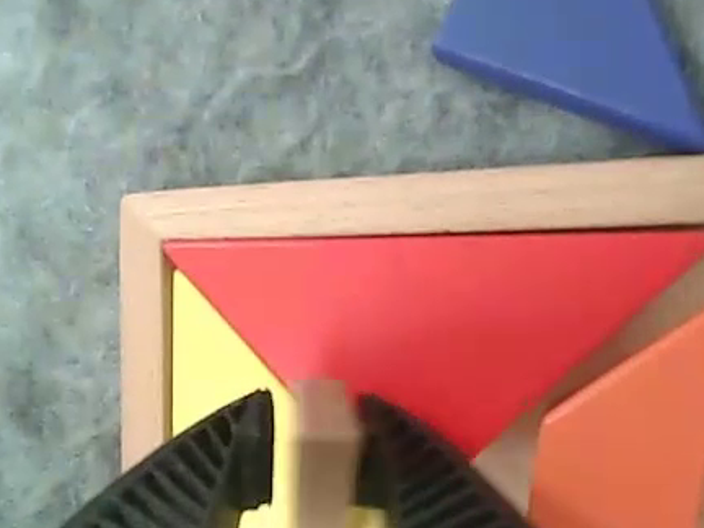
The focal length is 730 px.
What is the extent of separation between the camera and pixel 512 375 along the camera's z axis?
0.398ft

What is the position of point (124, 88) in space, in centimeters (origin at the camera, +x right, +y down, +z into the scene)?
(-4.8, -3.7, 15.6)

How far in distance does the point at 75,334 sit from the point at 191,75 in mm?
60

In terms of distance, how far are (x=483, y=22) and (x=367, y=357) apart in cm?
6.0

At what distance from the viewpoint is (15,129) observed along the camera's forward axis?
0.16 m

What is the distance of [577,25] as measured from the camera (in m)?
0.12

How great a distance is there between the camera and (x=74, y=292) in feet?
0.52

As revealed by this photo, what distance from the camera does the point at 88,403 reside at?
0.511 feet

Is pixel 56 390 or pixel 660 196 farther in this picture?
pixel 56 390

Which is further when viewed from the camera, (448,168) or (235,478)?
(448,168)

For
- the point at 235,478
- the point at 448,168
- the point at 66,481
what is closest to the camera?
the point at 235,478

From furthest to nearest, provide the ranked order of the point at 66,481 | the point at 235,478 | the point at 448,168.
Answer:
1. the point at 66,481
2. the point at 448,168
3. the point at 235,478

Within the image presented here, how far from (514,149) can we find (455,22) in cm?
2.4

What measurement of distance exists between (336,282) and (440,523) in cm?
5.0

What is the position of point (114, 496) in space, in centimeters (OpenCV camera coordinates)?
(-3.2, 3.1, 9.6)

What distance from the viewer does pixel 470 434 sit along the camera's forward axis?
0.12 metres

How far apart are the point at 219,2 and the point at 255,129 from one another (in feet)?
0.09

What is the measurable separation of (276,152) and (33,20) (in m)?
0.07

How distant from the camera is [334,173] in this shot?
0.461ft

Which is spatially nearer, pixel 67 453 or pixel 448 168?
pixel 448 168

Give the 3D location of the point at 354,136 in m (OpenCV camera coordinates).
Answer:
(0.000, -0.024, 0.140)

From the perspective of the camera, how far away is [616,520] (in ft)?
0.38

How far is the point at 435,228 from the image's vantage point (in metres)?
0.13
